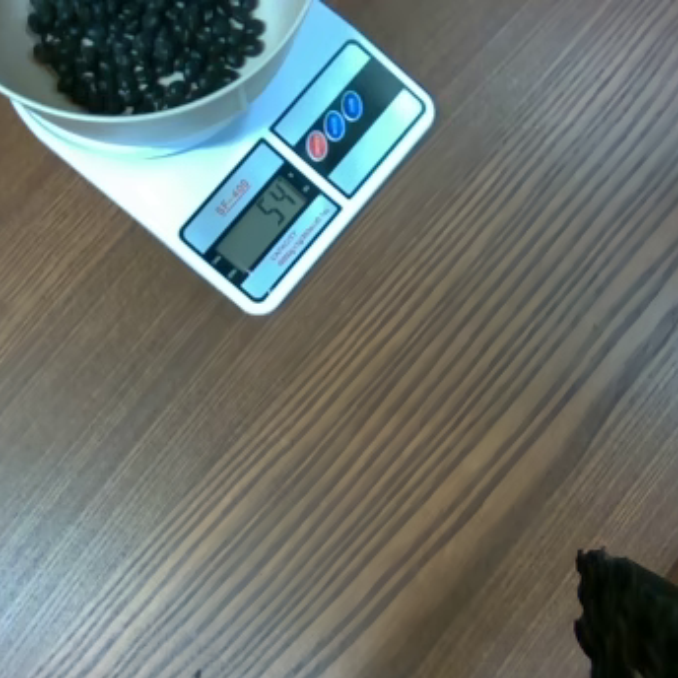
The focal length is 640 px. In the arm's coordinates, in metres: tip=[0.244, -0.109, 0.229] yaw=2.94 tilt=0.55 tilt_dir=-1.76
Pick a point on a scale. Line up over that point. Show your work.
Scale: pixel (247, 200)
Going straight down, the gripper lands at: (296, 465)
Gap right in the picture ~ -0.027 m
Gap up in the picture ~ 0.135 m
Picture right, in the arm's axes = (cos(yaw), sin(yaw)) = (cos(2.94), sin(2.94)) = (-0.980, 0.200)
Picture up, in the arm's axes = (-sin(yaw), cos(yaw)) = (-0.200, -0.980)
Move = gap right * picture right + gap up * picture up = -0.027 * (-0.980, 0.200) + 0.135 * (-0.200, -0.980) = (-0.001, -0.138) m
Goal = tip + move = (0.244, -0.109) + (-0.001, -0.138) = (0.243, -0.247) m
Distance to move = sqrt((-0.001)**2 + (-0.138)**2) = 0.138 m
Lined up before moving (within 0.02 m)? 0.138 >= 0.02, so no
